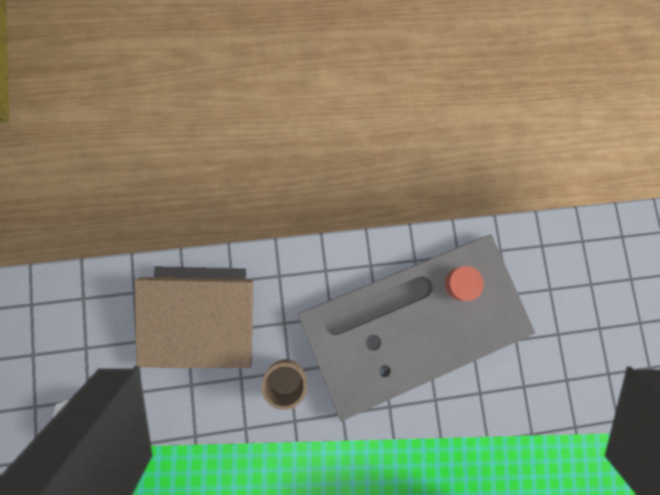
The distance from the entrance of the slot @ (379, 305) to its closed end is 0.013 meters.
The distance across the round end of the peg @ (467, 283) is 0.029 meters.
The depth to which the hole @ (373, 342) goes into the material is 0.008 meters.
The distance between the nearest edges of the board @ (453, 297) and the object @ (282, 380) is 0.013 meters.
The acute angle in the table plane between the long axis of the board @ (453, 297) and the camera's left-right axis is 22°.
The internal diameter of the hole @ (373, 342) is 0.014 meters.
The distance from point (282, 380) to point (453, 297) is 0.162 meters.
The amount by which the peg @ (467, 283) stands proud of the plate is 0.013 meters.
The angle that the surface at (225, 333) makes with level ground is 15°.
